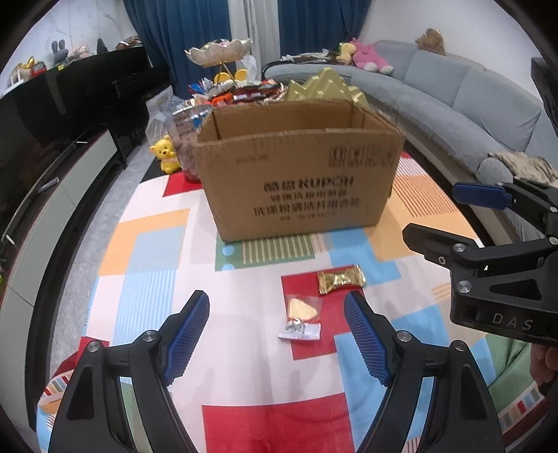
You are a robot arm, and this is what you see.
Operator: Say which is more distant from the camera: the gold tree-shaped tin at [327, 87] or the open brown cardboard box at [296, 174].
A: the gold tree-shaped tin
B: the open brown cardboard box
Robot: A
Operator: In this image, which is closer: the surface at [251, 292] or the surface at [199, 87]?
A: the surface at [251, 292]
B: the surface at [199, 87]
Robot: A
Operator: does the camera sit more than 13 cm from the gold-wrapped snack at [341, 280]
A: Yes
B: No
Robot: A
